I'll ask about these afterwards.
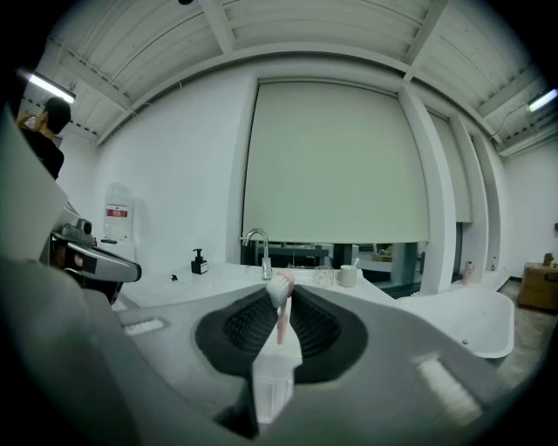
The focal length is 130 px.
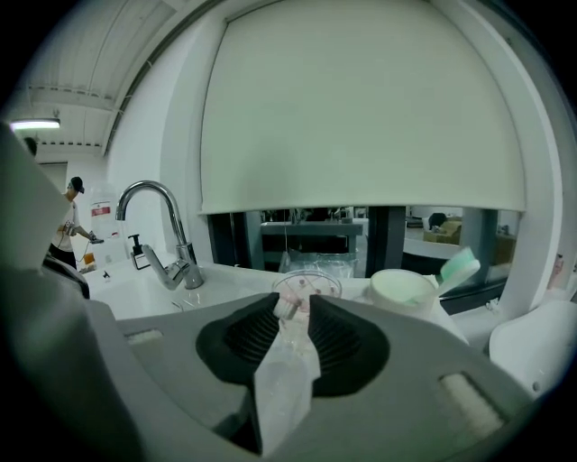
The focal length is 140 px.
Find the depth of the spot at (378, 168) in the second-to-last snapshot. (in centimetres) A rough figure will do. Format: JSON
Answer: {"estimate_cm": 87}
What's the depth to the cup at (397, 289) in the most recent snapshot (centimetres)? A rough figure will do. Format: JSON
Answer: {"estimate_cm": 13}
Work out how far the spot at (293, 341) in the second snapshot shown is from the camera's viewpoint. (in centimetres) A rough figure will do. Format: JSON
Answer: {"estimate_cm": 16}
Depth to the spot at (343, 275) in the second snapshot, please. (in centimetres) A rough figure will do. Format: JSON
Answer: {"estimate_cm": 52}
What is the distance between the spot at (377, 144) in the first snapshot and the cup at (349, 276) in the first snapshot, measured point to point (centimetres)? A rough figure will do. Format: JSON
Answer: {"estimate_cm": 109}
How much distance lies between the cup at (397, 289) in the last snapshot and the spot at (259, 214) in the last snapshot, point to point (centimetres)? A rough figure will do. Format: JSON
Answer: {"estimate_cm": 106}
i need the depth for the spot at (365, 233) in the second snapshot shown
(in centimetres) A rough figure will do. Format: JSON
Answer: {"estimate_cm": 89}
